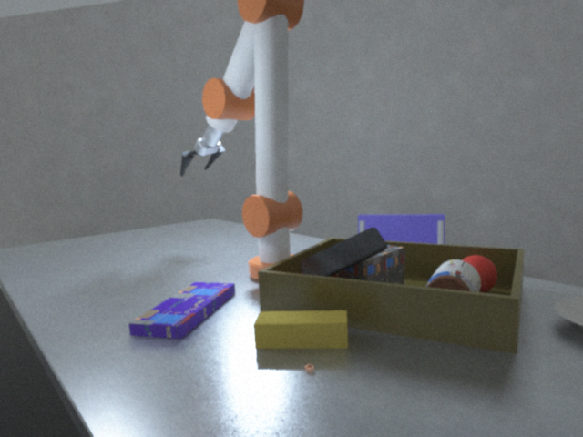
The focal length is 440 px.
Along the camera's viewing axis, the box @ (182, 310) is 0.731 m out.
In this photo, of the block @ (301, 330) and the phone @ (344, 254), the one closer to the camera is the block.
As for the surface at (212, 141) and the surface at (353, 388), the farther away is the surface at (212, 141).
